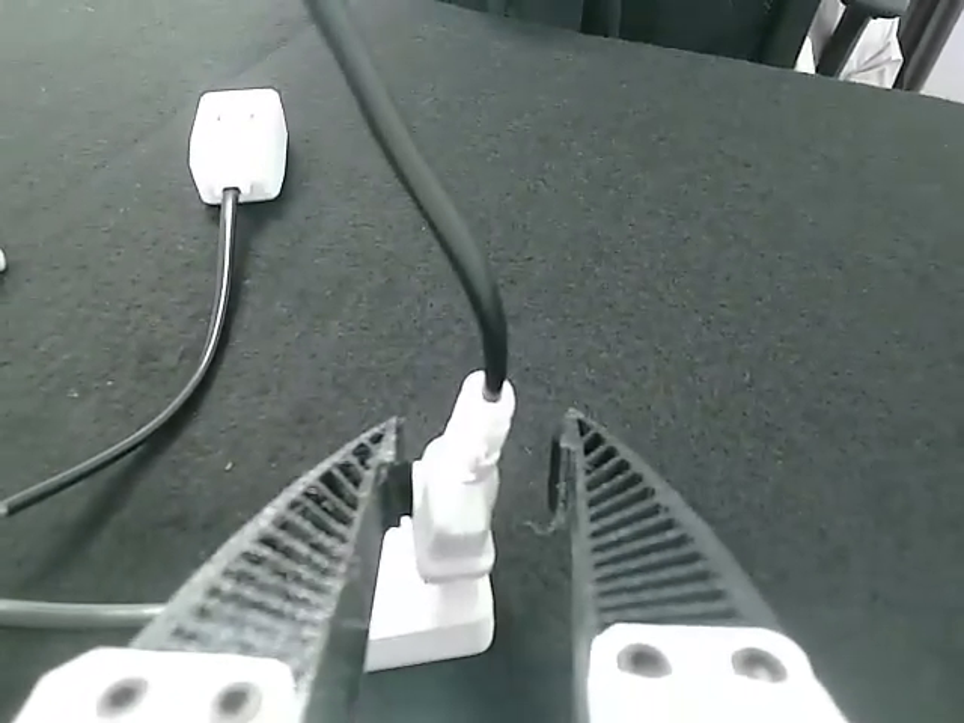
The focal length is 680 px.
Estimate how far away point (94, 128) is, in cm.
28.0
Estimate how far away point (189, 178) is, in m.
0.255
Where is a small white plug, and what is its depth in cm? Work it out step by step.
Pixel: (238, 134)
Edges: (190, 146), (286, 146)
Apparent size = 286 − 190 = 96 px
Real size ≈ 3.2 cm
Depth = focal length × real size ÷ apparent size = 680 × 3.2 ÷ 96 = 22.7 cm
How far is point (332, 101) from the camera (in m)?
0.296
